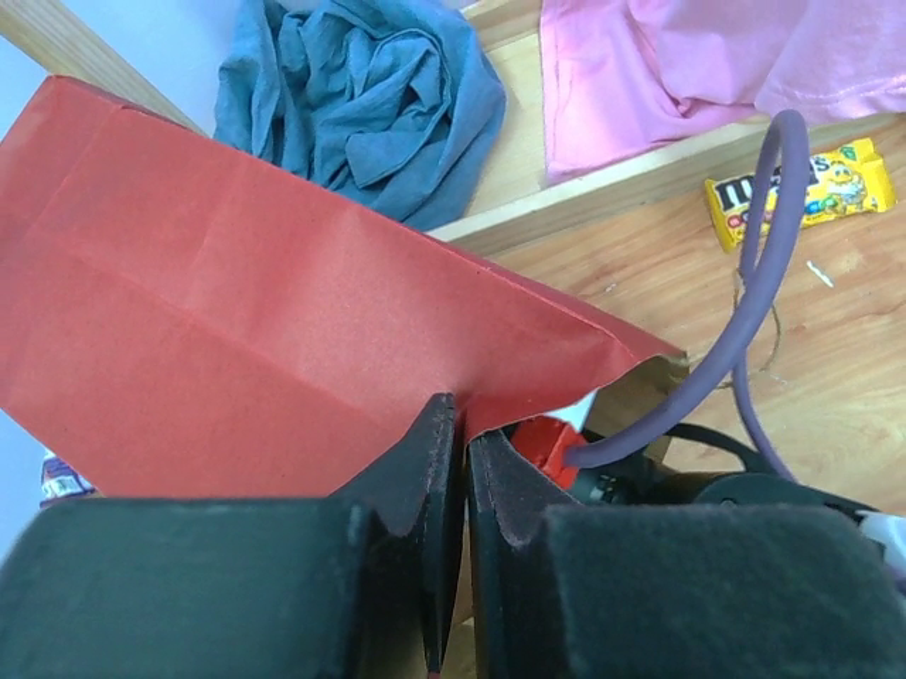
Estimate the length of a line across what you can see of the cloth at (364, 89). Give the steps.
True size: about 22.9 cm
Endpoints: (235, 35), (491, 142)
Size in pixels = sqrt((491 - 235)^2 + (142 - 35)^2) = 277 px
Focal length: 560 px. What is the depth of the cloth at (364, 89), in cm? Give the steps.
Depth = focal length * true size / size in pixels = 560 * 22.9 / 277 = 46.3 cm
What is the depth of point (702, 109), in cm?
44.3
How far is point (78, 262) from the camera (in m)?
0.193
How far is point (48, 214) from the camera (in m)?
0.201
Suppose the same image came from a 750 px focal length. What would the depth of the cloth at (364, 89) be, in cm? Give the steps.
Depth = focal length * true size / size in pixels = 750 * 22.9 / 277 = 62.0 cm
